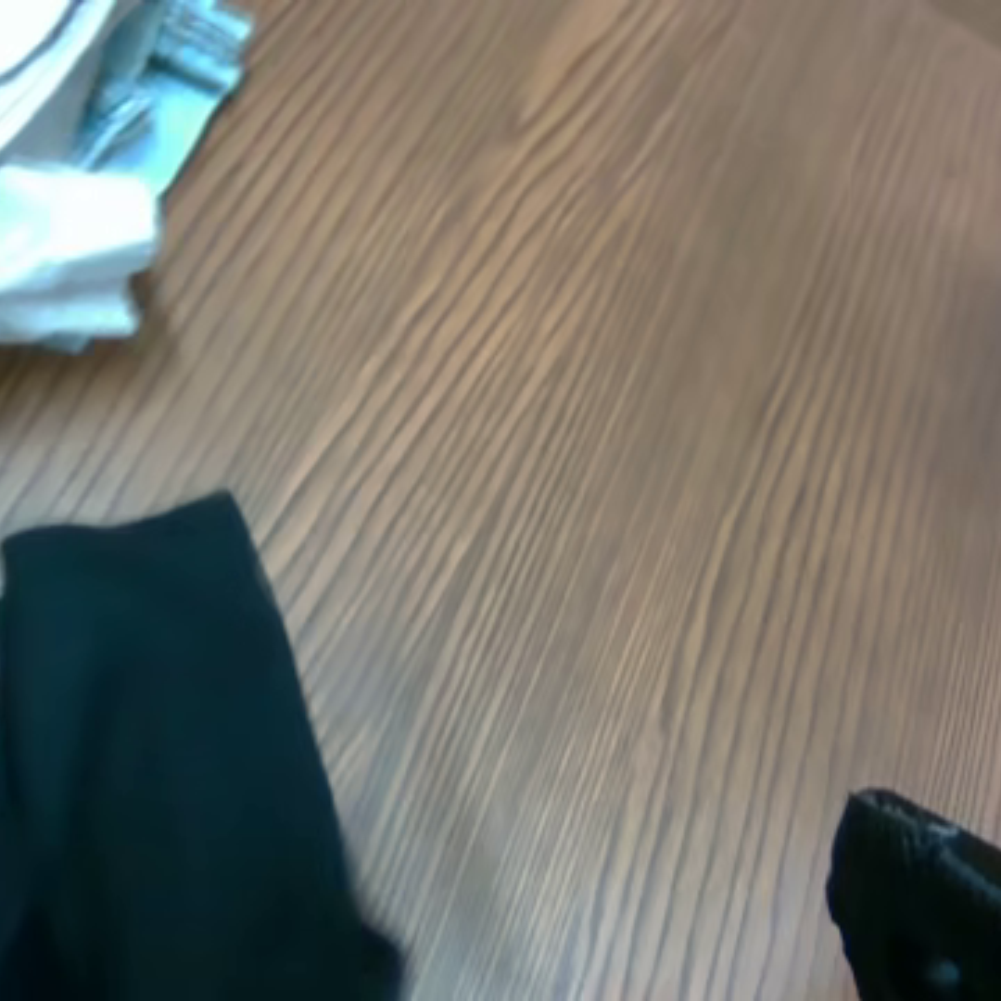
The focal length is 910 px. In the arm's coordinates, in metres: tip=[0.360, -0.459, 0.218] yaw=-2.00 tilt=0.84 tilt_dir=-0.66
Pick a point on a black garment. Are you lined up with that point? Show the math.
Black garment: at (162, 849)
Spot straight below the gripper: (236, 834)
Gap right in the picture ~ -0.023 m
Gap up in the picture ~ -0.005 m
Picture right, in the arm's axes = (cos(yaw), sin(yaw)) = (cos(-2.00), sin(-2.00)) = (-0.416, -0.909)
Picture up, in the arm's axes = (-sin(yaw), cos(yaw)) = (0.909, -0.416)
Move = gap right * picture right + gap up * picture up = -0.023 * (-0.416, -0.909) + (-0.005) * (0.909, -0.416) = (0.005, 0.023) m
Goal = tip + move = (0.360, -0.459) + (0.005, 0.023) = (0.365, -0.436) m
Distance to move = sqrt(0.005**2 + 0.023**2) = 0.024 m
Lined up (within 0.02 m)? 0.024 >= 0.02, so no
